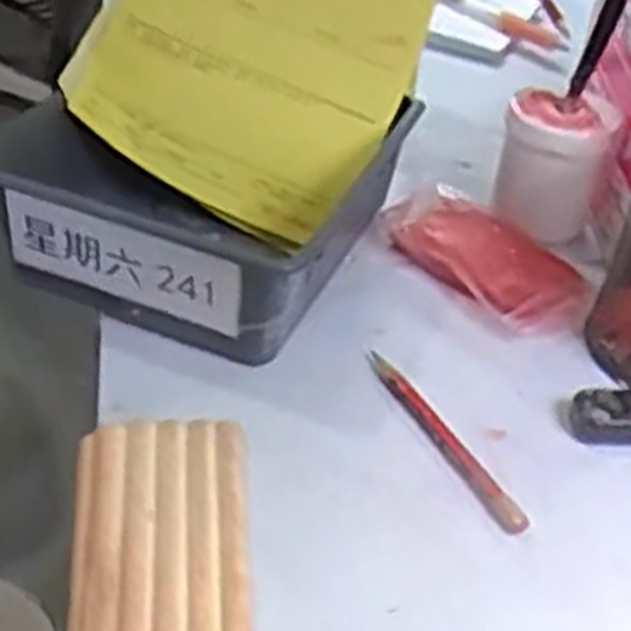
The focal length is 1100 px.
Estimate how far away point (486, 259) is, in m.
0.533
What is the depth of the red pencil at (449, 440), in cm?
45.5
